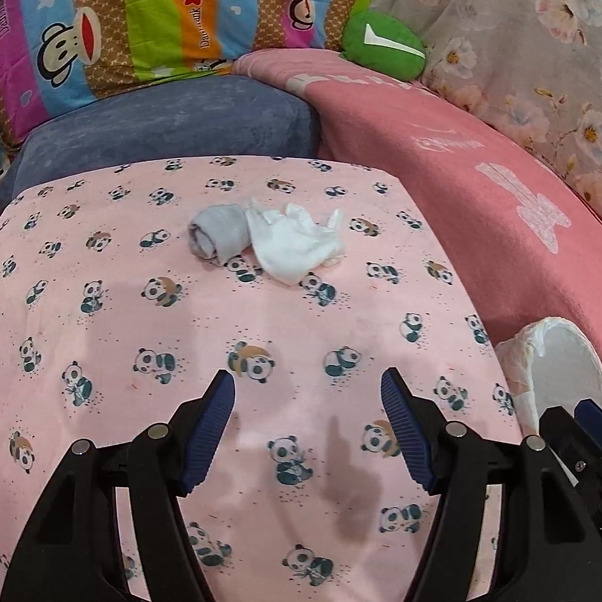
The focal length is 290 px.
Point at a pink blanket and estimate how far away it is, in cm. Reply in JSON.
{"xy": [530, 253], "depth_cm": 33.9}
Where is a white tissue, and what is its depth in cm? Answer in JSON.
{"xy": [290, 244], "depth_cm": 24.6}
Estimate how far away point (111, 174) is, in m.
0.32
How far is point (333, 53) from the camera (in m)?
0.81
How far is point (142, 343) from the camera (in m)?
0.20
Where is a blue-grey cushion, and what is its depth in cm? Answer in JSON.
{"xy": [214, 115], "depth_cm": 49.5}
